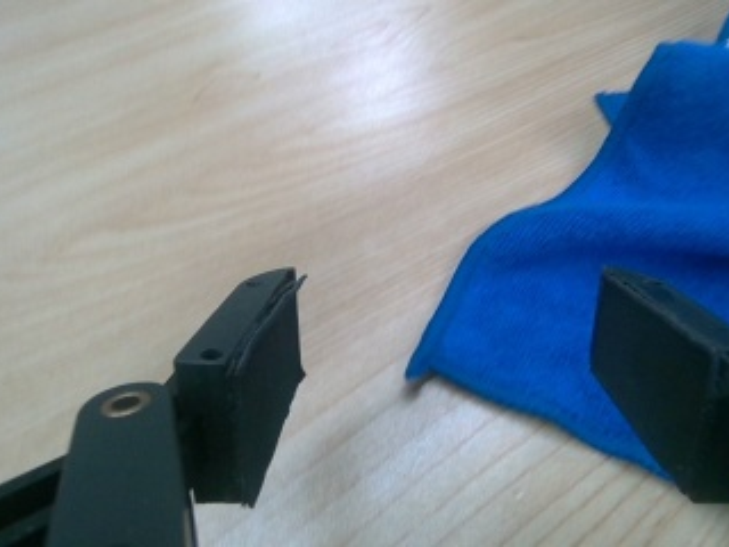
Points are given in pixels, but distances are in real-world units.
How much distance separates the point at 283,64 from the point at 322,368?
0.154 m

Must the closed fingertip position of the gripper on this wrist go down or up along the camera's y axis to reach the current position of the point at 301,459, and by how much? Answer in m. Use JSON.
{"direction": "down", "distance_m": 0.042}

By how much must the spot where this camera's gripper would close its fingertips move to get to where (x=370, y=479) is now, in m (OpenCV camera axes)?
(-0.015, 0.046, 0.016)

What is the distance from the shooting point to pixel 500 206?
0.584ft

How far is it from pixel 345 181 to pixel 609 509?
136 mm

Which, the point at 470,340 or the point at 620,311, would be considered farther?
the point at 470,340

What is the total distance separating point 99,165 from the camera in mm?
202

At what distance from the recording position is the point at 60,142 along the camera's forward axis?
0.211 meters

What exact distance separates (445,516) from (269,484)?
46mm

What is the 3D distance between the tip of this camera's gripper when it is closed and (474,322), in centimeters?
4.2

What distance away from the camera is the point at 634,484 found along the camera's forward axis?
124 mm

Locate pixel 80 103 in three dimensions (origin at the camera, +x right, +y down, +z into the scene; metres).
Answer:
(-0.124, -0.075, 0.224)

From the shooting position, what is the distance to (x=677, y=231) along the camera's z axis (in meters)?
0.146

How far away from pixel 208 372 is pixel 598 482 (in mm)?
108

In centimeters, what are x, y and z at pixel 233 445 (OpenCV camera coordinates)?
(-1.8, 2.4, 6.9)

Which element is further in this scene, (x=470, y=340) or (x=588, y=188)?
(x=588, y=188)

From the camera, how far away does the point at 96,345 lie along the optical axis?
157 millimetres

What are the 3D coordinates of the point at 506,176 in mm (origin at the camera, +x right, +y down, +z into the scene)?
(55, -37, 186)

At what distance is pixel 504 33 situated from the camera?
241 millimetres

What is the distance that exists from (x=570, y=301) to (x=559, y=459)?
0.048m

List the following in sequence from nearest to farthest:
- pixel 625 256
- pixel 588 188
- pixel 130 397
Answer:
pixel 130 397 < pixel 625 256 < pixel 588 188

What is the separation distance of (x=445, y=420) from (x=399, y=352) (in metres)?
0.024

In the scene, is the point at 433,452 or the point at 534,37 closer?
the point at 433,452

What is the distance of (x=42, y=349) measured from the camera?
15.7 centimetres

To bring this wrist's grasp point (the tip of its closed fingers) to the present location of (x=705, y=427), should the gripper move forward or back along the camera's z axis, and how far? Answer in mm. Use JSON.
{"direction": "back", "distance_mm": 46}

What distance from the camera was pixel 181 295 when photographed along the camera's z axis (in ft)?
0.541

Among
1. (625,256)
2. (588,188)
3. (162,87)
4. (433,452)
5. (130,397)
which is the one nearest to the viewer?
(130,397)
